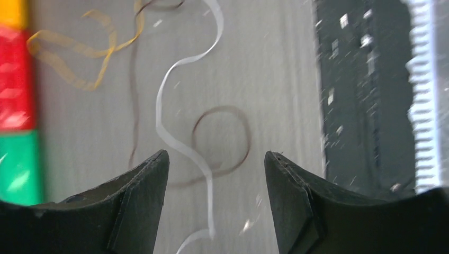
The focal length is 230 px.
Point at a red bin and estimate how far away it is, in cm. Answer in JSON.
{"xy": [17, 116], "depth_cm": 26.5}
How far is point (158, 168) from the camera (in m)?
0.121
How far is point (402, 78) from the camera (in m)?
0.262
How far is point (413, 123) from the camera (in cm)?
26.4
